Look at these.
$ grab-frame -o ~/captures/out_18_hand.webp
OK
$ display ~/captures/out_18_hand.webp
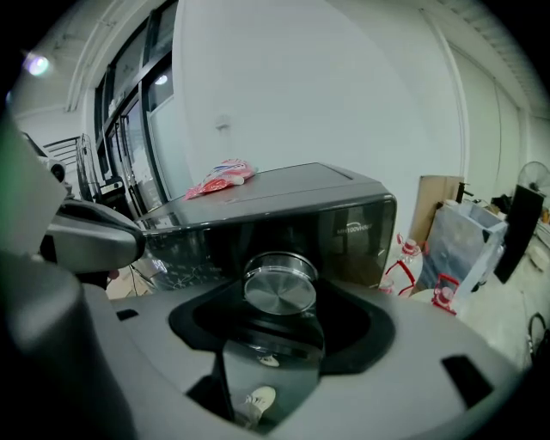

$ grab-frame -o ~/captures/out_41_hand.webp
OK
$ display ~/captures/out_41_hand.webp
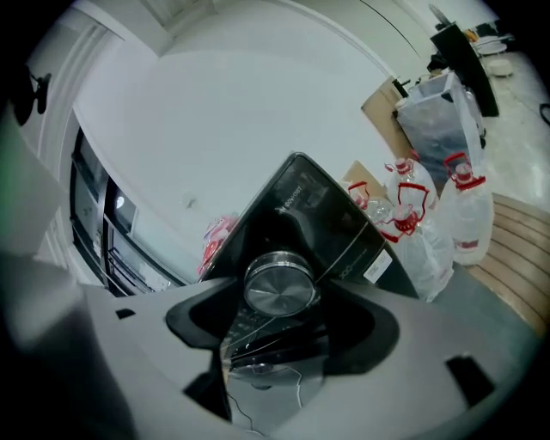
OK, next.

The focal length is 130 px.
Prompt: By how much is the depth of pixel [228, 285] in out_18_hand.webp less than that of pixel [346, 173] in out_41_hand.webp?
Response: 74 centimeters

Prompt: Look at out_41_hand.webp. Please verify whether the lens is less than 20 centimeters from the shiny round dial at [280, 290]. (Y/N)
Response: Y

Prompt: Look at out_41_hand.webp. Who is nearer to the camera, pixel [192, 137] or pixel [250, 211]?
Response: pixel [250, 211]

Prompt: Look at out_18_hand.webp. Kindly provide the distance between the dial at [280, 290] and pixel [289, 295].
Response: 1 centimeter

